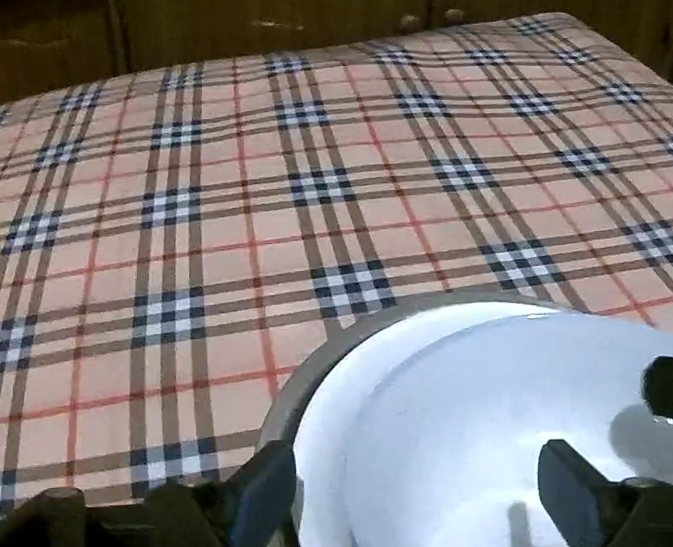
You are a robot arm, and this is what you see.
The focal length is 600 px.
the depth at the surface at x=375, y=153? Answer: 43.1 cm.
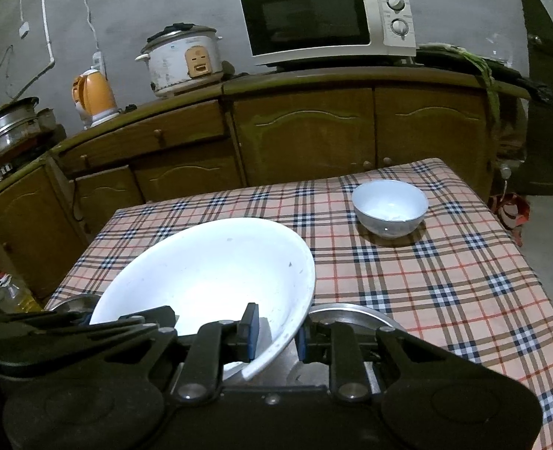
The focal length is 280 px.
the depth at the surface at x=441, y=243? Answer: 40.0 cm.
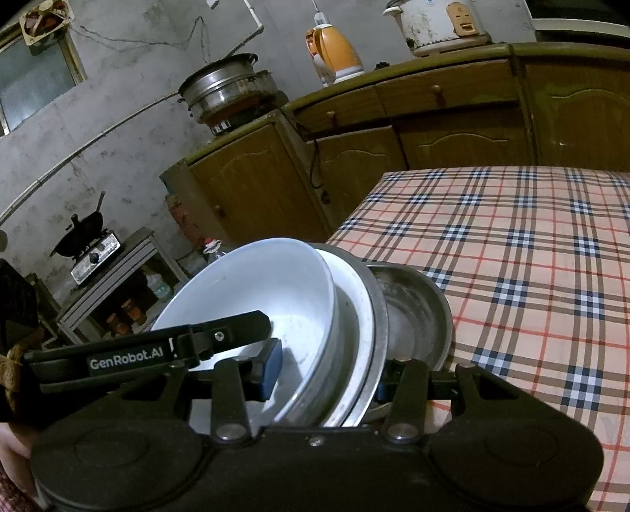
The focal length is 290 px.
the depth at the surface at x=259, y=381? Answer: 9.5 cm.
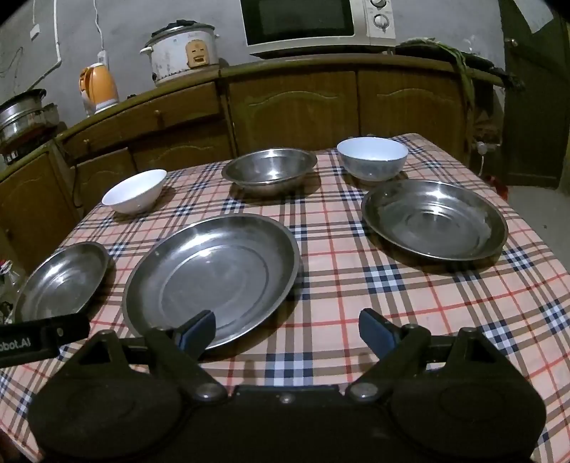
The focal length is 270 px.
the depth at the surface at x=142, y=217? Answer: 47.1 cm.
